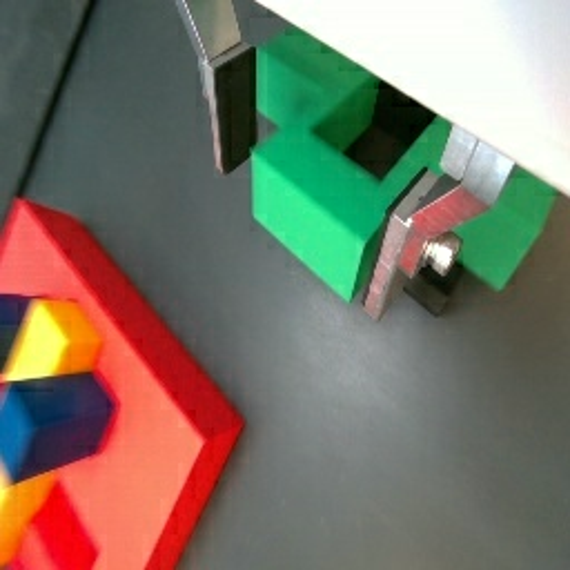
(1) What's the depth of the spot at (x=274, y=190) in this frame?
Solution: approximately 6.3 inches
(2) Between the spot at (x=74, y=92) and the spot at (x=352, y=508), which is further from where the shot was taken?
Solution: the spot at (x=74, y=92)
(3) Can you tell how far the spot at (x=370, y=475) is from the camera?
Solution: approximately 8.5 inches
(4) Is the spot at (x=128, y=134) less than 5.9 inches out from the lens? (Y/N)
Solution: N
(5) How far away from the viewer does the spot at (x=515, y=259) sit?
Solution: approximately 6.1 inches
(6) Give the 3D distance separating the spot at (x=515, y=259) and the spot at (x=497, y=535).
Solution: approximately 4.6 inches
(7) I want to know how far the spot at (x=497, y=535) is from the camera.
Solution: approximately 7.4 inches
